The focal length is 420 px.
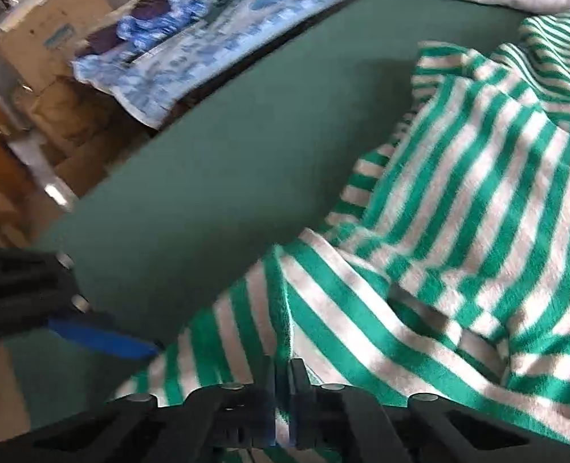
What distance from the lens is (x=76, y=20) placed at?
1.038 meters

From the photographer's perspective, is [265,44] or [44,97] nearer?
[265,44]

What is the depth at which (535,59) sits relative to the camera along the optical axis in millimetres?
280

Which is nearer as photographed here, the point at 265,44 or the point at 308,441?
the point at 308,441

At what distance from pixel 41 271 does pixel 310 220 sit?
0.162 metres

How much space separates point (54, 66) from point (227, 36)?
0.773 metres

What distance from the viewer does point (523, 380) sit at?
14.0cm

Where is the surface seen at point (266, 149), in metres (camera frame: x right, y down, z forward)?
(-0.015, -0.065, 0.333)

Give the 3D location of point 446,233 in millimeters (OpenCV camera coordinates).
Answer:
(77, 0, 193)

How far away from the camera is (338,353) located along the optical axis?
0.168m

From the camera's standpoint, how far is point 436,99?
25.5 cm

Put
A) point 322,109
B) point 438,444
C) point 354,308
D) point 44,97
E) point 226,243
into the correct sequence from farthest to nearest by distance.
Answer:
point 44,97 > point 322,109 > point 226,243 > point 354,308 > point 438,444

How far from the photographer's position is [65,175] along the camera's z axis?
4.092ft

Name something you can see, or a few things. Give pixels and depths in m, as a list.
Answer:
- striped garment [534,211]: 0.184 m
- blue patterned cloth [220,23]: 0.662 m

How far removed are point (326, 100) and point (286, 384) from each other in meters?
0.289

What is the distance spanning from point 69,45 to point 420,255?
124.6cm

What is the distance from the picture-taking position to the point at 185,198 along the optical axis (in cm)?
32.5

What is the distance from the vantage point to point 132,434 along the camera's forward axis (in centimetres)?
7.0
